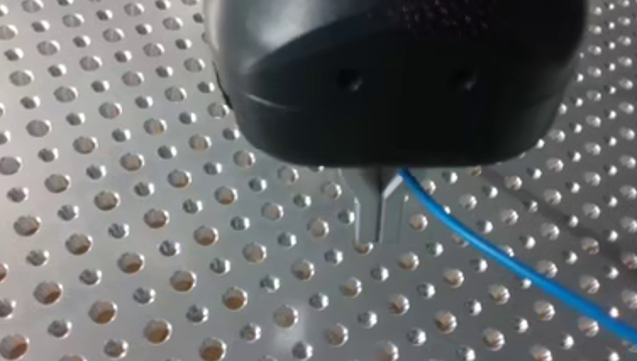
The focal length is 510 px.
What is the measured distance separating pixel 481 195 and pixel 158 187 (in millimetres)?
142

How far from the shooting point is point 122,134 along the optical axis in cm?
22.3

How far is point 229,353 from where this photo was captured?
18.0cm

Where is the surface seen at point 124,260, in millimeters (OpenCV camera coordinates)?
(-72, 30, 194)

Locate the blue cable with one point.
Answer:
[534,277]

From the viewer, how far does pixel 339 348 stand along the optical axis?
188mm

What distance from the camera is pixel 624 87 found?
11.55 inches

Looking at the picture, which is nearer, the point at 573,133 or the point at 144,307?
the point at 144,307

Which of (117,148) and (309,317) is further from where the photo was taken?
(117,148)

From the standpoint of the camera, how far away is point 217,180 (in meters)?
0.22

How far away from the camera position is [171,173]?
0.708ft

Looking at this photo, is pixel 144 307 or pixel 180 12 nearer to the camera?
pixel 144 307

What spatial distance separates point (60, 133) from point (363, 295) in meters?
0.14

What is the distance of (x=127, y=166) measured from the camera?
0.706ft

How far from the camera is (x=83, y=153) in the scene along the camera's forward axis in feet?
0.70

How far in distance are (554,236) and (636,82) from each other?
0.13 metres

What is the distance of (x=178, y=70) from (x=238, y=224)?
84mm

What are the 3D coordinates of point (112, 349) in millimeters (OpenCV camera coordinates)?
(-70, 58, 176)
